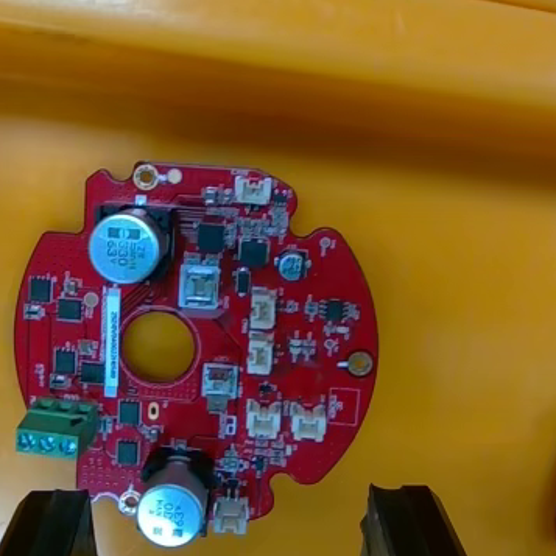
Question: Placing a thin print of this photo face down on a lightbox and looking down through the paper, which side would the green terminal block at <55, 429> appear on: left or right?
Answer: right

Question: Claim one: the green terminal block at <55, 429> is bigger than the circuit board at <287, 352>. Claim two: the circuit board at <287, 352> is bigger than the green terminal block at <55, 429>. Which claim is true, claim two or claim one?
Answer: claim two

Question: If you moved each item into the custom-cut foam slot meant for the other, which would drop in easily, the circuit board at <287, 352> or the silver cylindrical component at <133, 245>?
Answer: the silver cylindrical component

Question: If you had to point to where the silver cylindrical component is, would you point left or right of centre?
Answer: left

